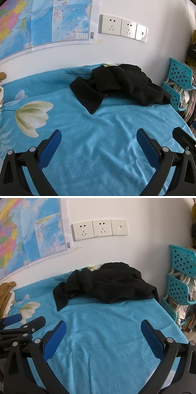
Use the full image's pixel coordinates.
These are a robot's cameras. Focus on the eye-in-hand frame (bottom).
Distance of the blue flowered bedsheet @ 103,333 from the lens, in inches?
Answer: Around 9 inches.
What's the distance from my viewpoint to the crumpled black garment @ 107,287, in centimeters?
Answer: Around 32 centimeters.
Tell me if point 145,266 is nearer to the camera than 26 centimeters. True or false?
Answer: False.
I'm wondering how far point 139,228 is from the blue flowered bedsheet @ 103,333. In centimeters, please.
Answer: Around 57 centimeters.
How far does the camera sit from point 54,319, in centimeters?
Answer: Around 29 centimeters.
